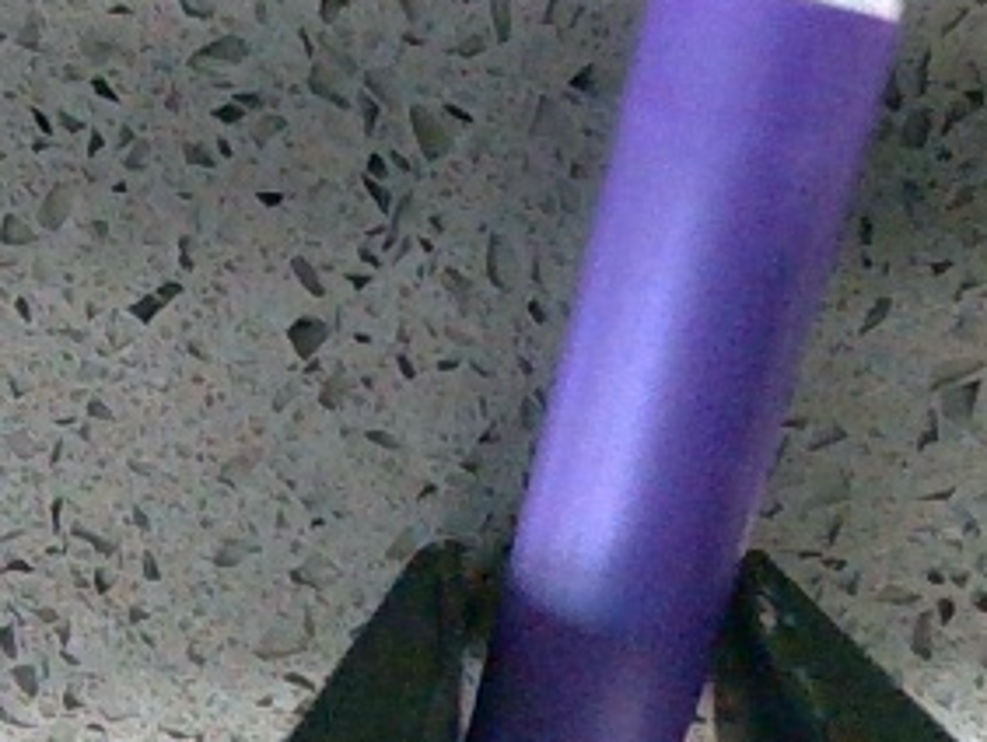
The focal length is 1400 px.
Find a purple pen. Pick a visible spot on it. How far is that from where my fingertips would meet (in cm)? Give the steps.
Where the fingertips would meet: pixel (566, 605), depth: about 10.2 cm
Purple pen: pixel (768, 43), depth: about 7.8 cm
Forward = object depth - fingertip depth = 7.8 - 10.2 = -2.4 cm
Right of the fingertips: about 0.9 cm
Down from the fingertips: about -3.6 cm
Straight-line distance = sqrt(forward^2 + right^2 + down^2) = sqrt((-2.4)^2 + 0.9^2 + (-3.6)^2) = 4.4 cm
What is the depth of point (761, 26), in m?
0.077
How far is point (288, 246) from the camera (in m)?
0.099
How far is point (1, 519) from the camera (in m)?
0.103
